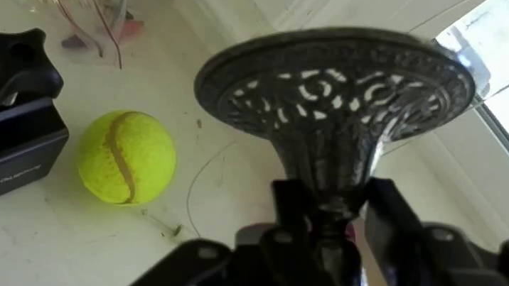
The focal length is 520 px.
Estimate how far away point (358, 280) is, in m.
0.145
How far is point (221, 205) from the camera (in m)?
0.408
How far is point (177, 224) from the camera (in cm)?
38.3
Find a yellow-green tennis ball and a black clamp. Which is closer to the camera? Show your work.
Yellow-green tennis ball: pixel (126, 157), depth: about 32.3 cm
Black clamp: pixel (5, 118), depth: about 27.8 cm
Depths: 27.8 < 32.3
Answer: black clamp
